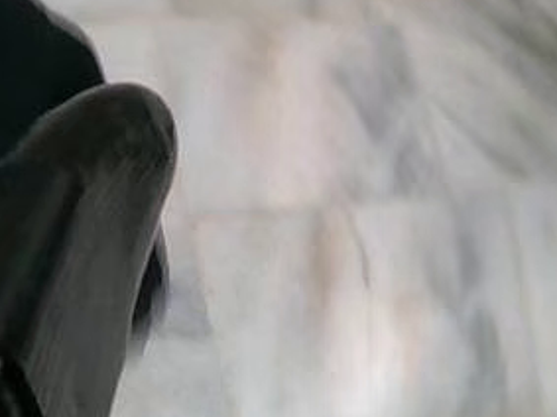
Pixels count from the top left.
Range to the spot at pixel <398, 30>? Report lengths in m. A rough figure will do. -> Approx. 1.06 meters
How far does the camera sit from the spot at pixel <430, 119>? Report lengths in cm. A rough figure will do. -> Approx. 102 centimeters
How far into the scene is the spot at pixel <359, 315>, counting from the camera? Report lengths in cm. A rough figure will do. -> Approx. 91 centimeters
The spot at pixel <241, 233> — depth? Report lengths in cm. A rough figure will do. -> Approx. 90 centimeters
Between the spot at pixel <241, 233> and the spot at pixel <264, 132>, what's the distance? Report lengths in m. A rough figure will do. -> Approx. 0.13 meters
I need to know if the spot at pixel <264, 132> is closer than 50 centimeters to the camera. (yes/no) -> No
